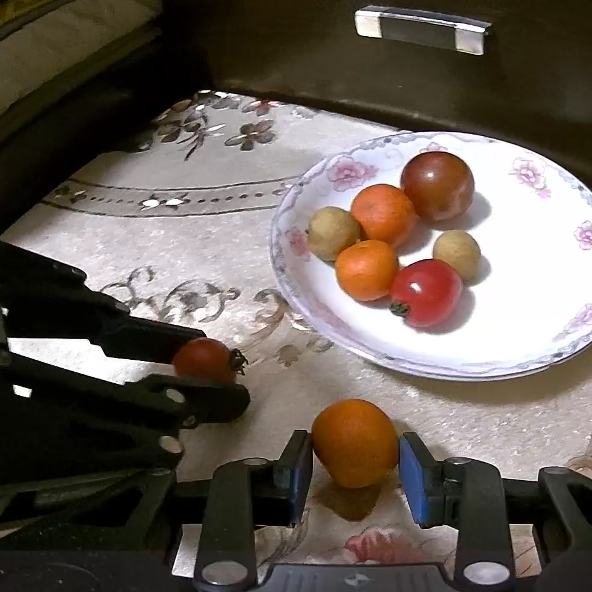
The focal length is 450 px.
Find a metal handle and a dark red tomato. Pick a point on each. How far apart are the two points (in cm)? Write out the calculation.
Metal handle: at (444, 30), depth ≈ 22.5 cm
Dark red tomato: at (424, 292), depth ≈ 19.2 cm
Difference in the image plane ≈ 17.1 cm
Depth difference = 22.5 - 19.2 = 3.3 cm
Distance = √(difference in the image plane² + depth difference²) = √(17.1² + 3.3²) = 17.4 cm
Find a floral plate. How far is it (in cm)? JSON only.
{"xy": [548, 289], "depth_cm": 21.3}
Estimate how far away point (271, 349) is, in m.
0.21
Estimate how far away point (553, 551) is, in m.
0.07
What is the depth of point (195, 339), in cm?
18.5
